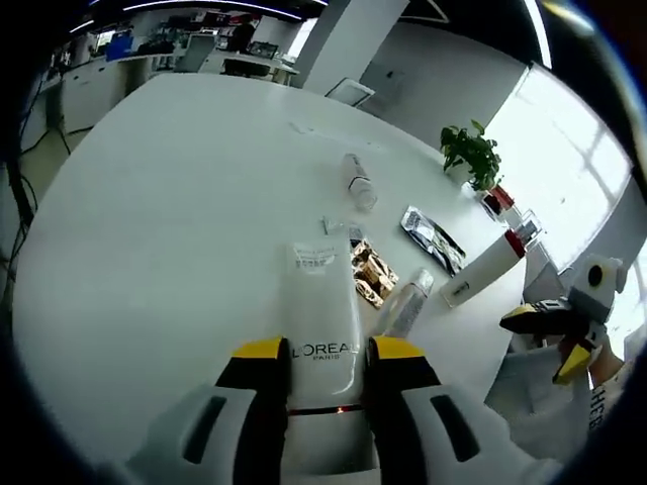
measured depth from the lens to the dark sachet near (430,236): 33.8 cm
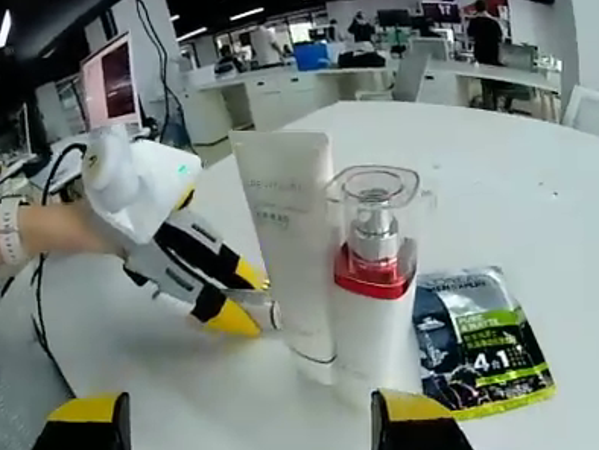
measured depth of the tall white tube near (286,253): 17.4 cm
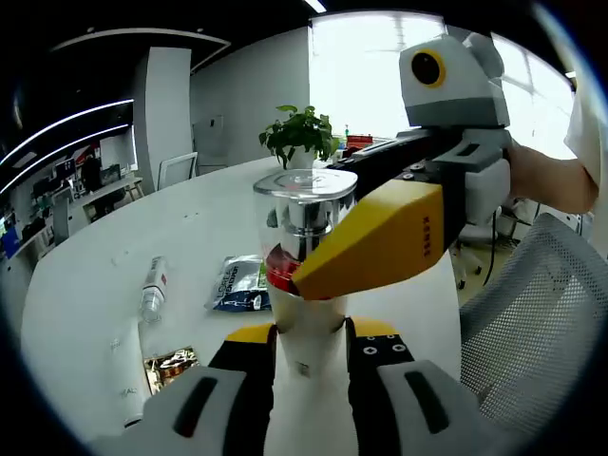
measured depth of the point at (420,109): 10.8 cm
